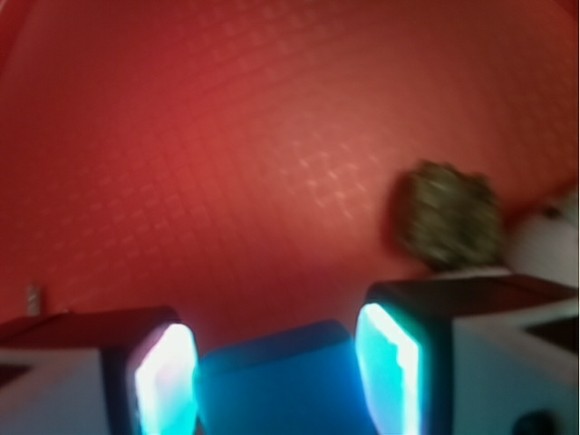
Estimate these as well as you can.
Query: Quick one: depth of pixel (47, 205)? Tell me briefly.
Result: 125 mm or so.
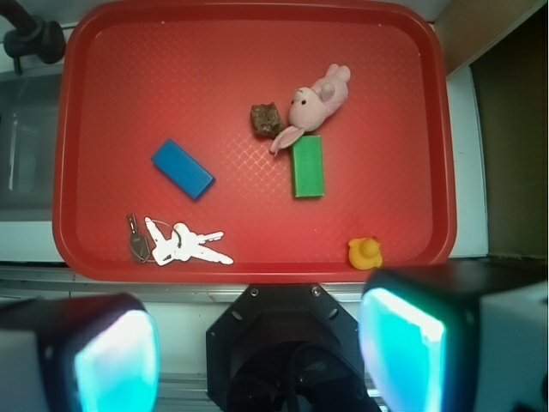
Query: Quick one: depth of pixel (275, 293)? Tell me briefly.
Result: 263 mm or so.
